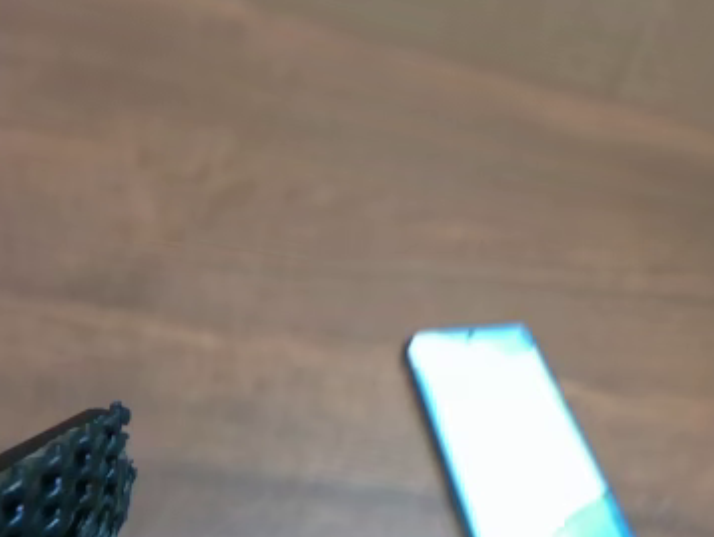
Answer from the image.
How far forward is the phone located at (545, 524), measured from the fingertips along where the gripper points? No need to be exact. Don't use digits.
Thirteen centimetres
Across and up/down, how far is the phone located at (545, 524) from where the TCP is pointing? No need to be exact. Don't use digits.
Right five centimetres / down seventeen centimetres
